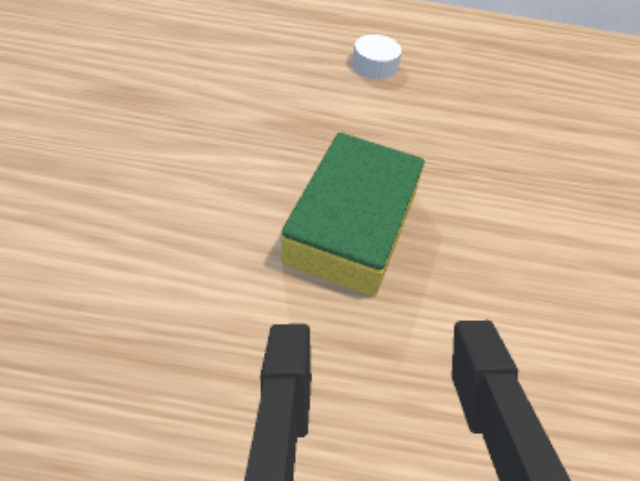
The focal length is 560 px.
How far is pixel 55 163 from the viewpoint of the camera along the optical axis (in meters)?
0.40

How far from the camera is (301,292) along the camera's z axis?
34.5 centimetres

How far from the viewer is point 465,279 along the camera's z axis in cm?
35.9

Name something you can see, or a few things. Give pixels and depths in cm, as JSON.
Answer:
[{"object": "cap", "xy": [376, 57], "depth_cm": 47.1}, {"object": "sponge", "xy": [352, 214], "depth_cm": 34.1}]

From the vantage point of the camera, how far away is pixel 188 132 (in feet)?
1.40
